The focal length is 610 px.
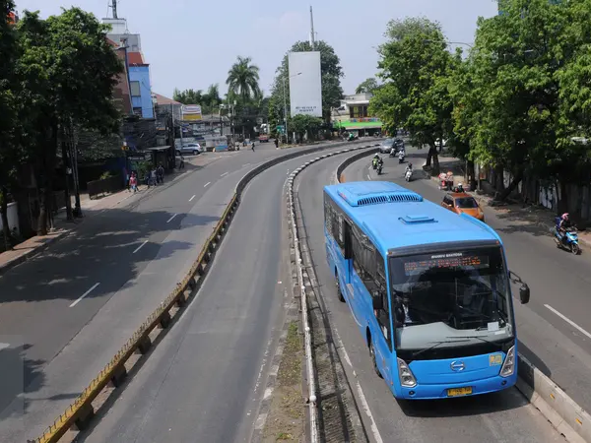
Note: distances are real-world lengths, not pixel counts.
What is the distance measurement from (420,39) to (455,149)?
848 centimetres

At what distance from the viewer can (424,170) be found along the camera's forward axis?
5289cm

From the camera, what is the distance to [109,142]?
49.8 metres

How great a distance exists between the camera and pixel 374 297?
9.73 m

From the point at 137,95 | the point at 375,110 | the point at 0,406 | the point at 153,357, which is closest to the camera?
the point at 0,406

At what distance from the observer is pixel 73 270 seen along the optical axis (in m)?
24.3

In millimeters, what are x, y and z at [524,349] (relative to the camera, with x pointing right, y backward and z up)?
(4742, -12421, -2660)

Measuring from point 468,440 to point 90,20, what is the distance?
30.6 meters

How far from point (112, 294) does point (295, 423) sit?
39.3 feet

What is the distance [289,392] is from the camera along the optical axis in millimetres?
11189

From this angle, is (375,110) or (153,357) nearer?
(153,357)

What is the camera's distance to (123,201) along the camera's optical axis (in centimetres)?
4412

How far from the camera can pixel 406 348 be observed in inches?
366

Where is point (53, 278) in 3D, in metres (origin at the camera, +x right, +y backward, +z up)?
(-9.11, -23.19, -2.14)

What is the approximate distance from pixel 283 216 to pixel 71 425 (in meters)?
24.5

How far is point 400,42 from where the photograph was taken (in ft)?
148

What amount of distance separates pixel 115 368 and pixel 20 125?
1579 cm

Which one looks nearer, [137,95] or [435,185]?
[435,185]

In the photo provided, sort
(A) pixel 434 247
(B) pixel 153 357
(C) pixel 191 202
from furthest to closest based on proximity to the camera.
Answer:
(C) pixel 191 202
(B) pixel 153 357
(A) pixel 434 247

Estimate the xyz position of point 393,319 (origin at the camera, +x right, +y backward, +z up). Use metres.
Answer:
(1.54, -9.47, -1.54)

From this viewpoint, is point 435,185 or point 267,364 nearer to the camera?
point 267,364

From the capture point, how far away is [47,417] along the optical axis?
1121 cm

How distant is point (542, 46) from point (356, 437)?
68.2 feet
